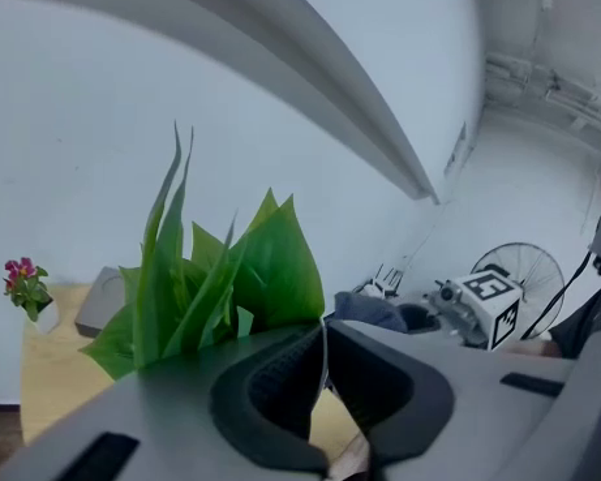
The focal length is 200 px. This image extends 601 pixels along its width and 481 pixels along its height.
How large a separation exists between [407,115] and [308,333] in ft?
2.737

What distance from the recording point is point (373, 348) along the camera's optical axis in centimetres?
7.1

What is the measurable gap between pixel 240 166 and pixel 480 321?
1.913 ft

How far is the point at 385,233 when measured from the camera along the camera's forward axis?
4.927ft

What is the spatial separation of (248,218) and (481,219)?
7.839 ft

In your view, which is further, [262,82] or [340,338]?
[262,82]

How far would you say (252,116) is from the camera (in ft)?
1.475

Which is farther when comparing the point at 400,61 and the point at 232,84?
the point at 400,61

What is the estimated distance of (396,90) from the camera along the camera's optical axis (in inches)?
19.23

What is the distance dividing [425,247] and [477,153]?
1304mm

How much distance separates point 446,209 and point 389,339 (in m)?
2.480

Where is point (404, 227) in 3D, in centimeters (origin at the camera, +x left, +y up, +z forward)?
(-104.1, 12.4, 179.1)

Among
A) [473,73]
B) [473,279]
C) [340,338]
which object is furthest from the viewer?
[473,73]

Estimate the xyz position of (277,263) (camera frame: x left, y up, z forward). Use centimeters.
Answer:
(1.3, -1.3, 10.7)

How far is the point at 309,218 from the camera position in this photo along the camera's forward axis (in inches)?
31.95

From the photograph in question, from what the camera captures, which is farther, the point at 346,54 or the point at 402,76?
the point at 402,76

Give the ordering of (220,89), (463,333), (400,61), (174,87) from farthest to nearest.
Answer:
(400,61)
(220,89)
(174,87)
(463,333)

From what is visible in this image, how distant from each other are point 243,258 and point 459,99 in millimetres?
1678

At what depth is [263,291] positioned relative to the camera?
10.6 cm

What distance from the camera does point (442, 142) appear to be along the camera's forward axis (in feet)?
3.351

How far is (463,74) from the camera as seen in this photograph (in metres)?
0.774

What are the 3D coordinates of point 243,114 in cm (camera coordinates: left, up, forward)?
(15.0, 31.4, 43.2)

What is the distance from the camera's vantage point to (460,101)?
0.922m
